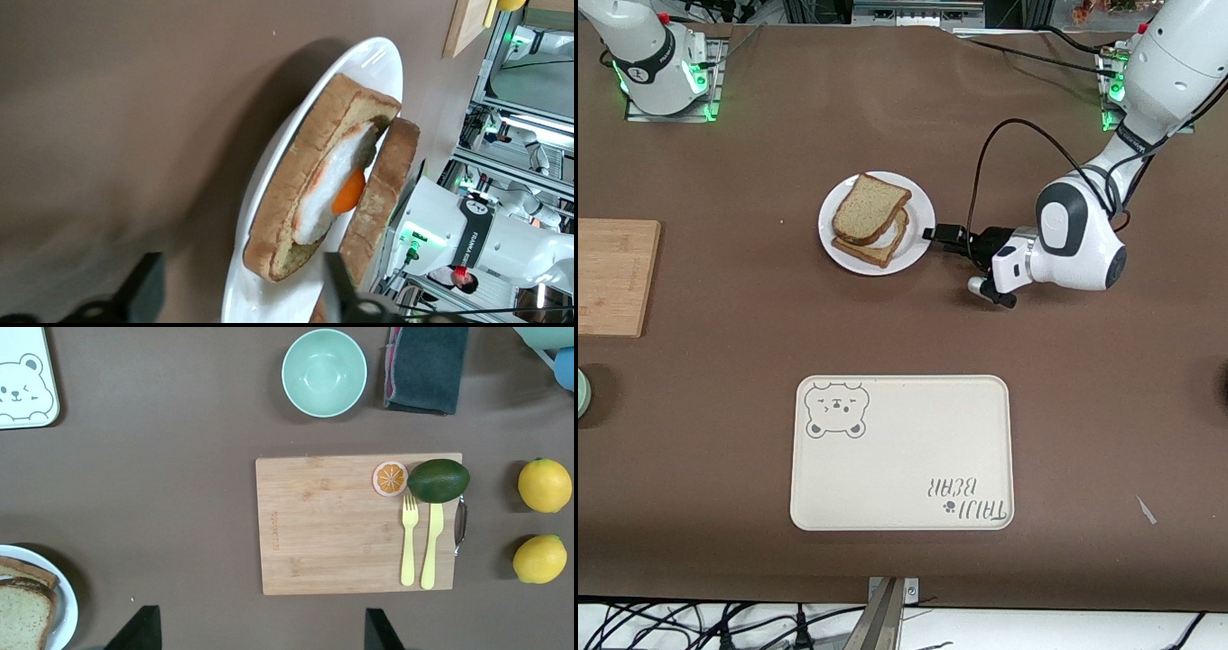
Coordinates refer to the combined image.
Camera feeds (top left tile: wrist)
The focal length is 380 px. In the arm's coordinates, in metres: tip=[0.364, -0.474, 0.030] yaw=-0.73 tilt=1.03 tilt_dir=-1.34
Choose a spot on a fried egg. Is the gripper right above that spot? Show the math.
Fried egg: pixel (335, 191)
Where the gripper would land: (230, 260)
Offset right in the image ≈ 0.083 m
Offset up in the image ≈ -0.019 m (as if seen from straight overhead; perspective puts the point's pixel above the landing spot)
Image right, in the arm's axes = (cos(yaw), sin(yaw)) = (cos(-0.73), sin(-0.73)) = (0.745, -0.667)
Image up, in the arm's axes = (-sin(yaw), cos(yaw)) = (0.667, 0.745)
Move = offset right × image right + offset up × image up = 0.083 × (0.745, -0.667) + (-0.019) × (0.667, 0.745) = (0.049, -0.070) m
Target = tip + move = (0.364, -0.474) + (0.049, -0.070) = (0.413, -0.544) m
Distance to move = √(0.049² + (-0.070)²) = 0.085 m
Lined up (within 0.02 m)? 0.085 ≥ 0.02, so no
